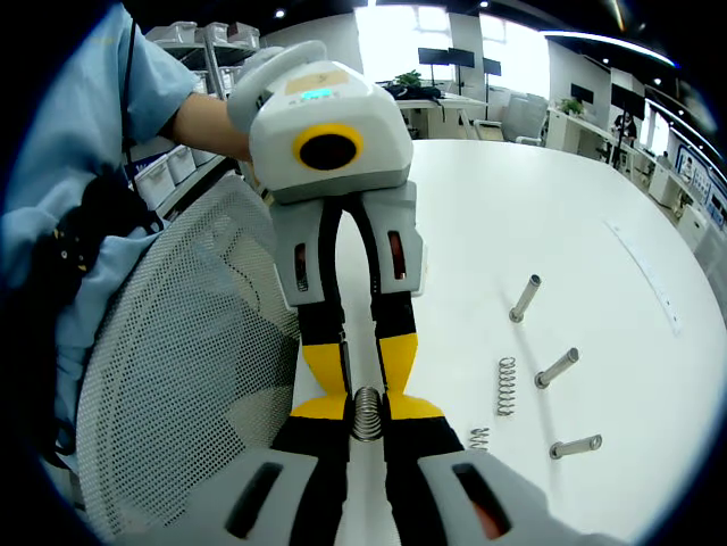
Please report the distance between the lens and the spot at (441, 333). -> Estimated at 22.5 cm.
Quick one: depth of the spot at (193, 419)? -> Maybe 14.8 cm.
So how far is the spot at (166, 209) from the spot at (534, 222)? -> Looks like 158.3 cm.
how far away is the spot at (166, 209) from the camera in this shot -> It's about 95.8 cm away.
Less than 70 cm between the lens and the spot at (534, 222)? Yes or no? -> yes
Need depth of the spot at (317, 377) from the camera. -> Close to 12.5 cm.
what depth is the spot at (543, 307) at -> Depth: 22.1 cm.
